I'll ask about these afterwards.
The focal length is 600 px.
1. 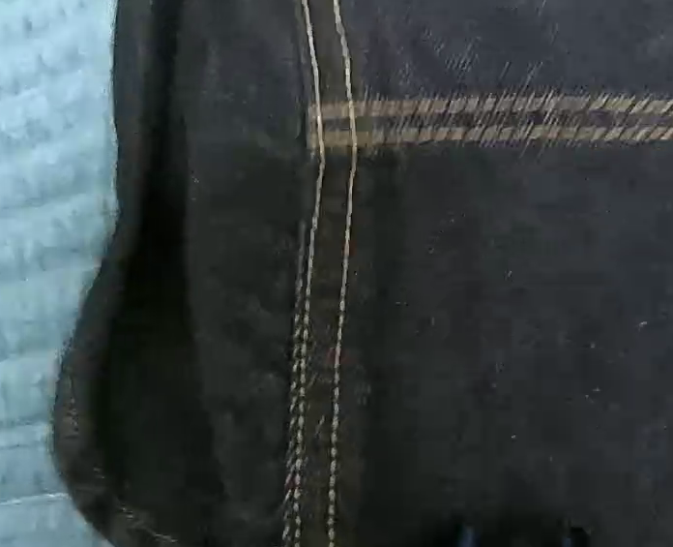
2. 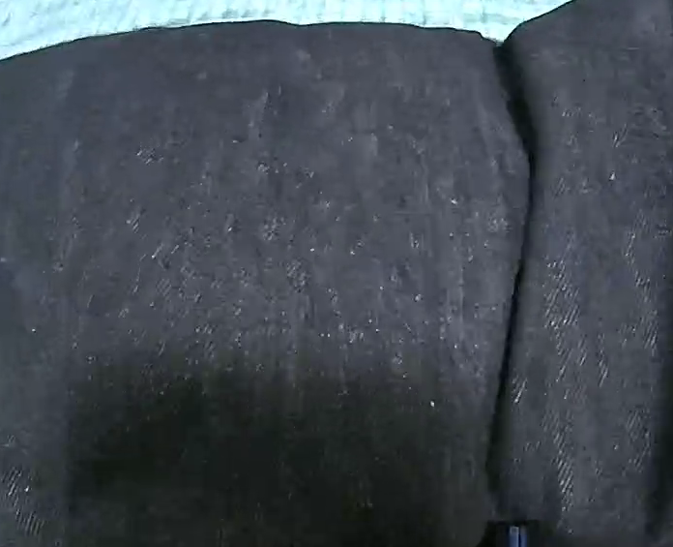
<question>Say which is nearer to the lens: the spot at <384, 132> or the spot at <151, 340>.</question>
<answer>spot at <151, 340></answer>
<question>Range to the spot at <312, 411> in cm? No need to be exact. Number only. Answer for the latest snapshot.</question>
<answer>13</answer>
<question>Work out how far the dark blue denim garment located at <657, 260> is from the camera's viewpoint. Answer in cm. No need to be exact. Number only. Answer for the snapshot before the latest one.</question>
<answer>11</answer>
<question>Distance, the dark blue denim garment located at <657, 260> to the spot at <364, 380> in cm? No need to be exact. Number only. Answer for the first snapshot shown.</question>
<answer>7</answer>
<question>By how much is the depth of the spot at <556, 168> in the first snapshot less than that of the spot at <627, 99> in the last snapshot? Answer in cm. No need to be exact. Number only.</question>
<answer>3</answer>
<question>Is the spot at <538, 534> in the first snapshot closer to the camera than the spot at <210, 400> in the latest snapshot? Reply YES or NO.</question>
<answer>YES</answer>
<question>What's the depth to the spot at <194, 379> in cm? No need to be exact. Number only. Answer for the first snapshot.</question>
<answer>12</answer>
